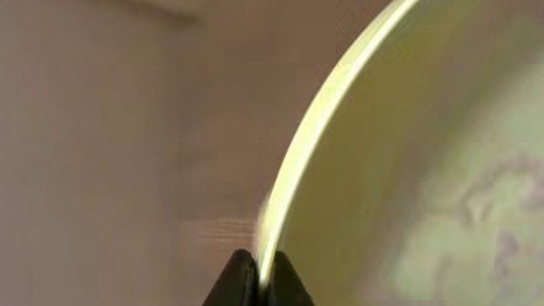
Q1. What's the spatial distance between point (164, 132) and point (22, 101) (meters)? Roughly is fine. Just the number.
A1. 0.24

Q2. Tell me how far into the scene point (287, 79) sits, measured from the camera. Report lengths in meters. Roughly is fine. Just the number.
A2. 0.51

Q3. Give the depth of point (60, 38) relative to the camera. Report lengths in meters. Roughly is fine. Just the number.
A3. 0.66

Q4. need distance point (287, 79) to point (228, 80)
Report lengths in meters. Roughly is fine. Just the number.
A4. 0.15

Q5. distance from camera to point (164, 132) (meters)? Roughly is fine. Just the number.
A5. 0.75

Q6. What's the spatial distance between point (24, 166) and point (60, 38) (meters)? Roughly is fine. Just the number.
A6. 0.23

Q7. Along the viewing direction, how far away is point (228, 80) (meters)? Roughly is fine. Just the number.
A7. 0.63

Q8. What's the depth of point (22, 101) in this frame (meters)? Roughly is fine. Just the number.
A8. 0.61

